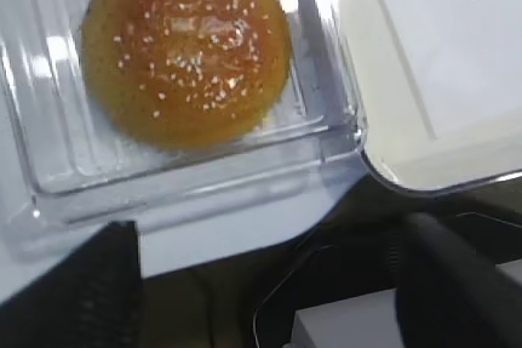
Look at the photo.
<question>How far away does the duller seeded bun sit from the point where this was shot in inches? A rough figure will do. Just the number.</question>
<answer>9</answer>
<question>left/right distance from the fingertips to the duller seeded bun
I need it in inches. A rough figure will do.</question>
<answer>left 1</answer>
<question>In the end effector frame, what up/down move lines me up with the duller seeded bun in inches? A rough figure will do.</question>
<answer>up 1</answer>
